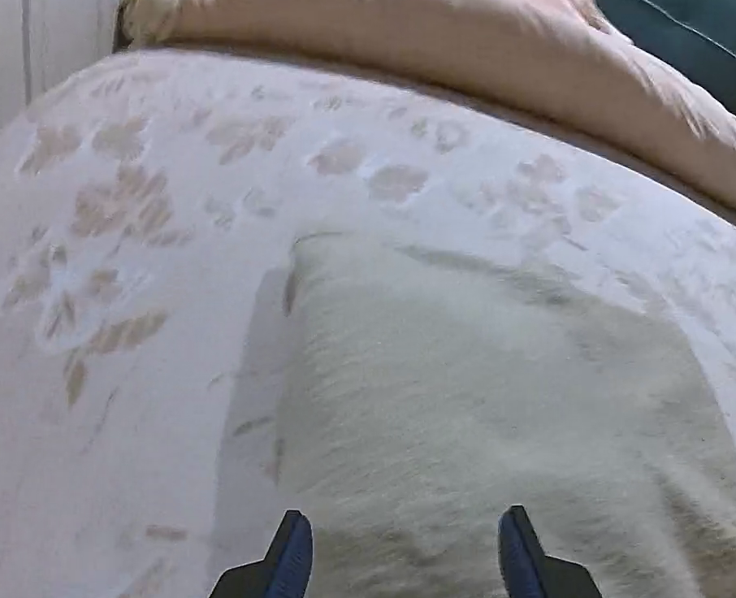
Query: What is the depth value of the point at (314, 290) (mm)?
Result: ~252 millimeters
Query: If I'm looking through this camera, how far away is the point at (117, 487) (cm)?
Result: ~20.4 centimeters
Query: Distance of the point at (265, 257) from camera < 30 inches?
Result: Yep
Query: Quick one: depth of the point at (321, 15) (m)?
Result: ~0.656 meters
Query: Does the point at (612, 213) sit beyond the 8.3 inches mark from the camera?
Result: Yep
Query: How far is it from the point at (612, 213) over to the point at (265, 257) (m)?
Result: ~0.404 meters
